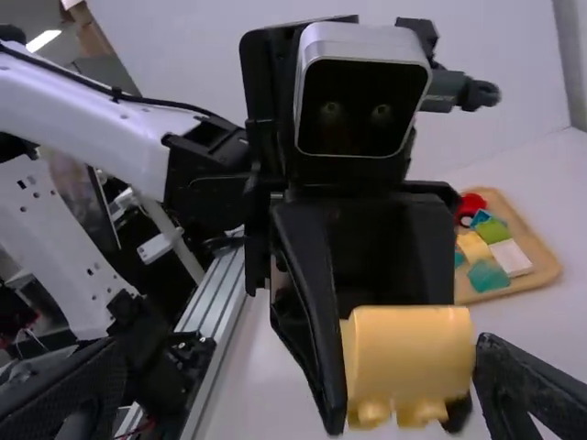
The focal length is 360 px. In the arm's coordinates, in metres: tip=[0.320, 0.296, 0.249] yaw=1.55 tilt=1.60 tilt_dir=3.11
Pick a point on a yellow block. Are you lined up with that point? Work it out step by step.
Yellow block: at (408, 362)
Spot straight below the gripper: (318, 392)
Error right in the picture ≈ 0.026 m
Error up in the picture ≈ -0.004 m
Picture right, in the arm's axes = (cos(yaw), sin(yaw)) = (cos(1.55), sin(1.55)) = (0.021, 1.000)
Picture up, in the arm's axes = (-sin(yaw), cos(yaw)) = (-1.000, 0.021)
Move = error right × picture right + error up × picture up = 0.026 × (0.021, 1.000) + (-0.004) × (-1.000, 0.021) = (0.005, 0.026) m
New position = tip + move = (0.320, 0.296) + (0.005, 0.026) = (0.325, 0.322) m
Length of the move = √(0.005² + 0.026²) = 0.026 m
Lined up (within 0.02 m)? 0.026 ≥ 0.02, so no
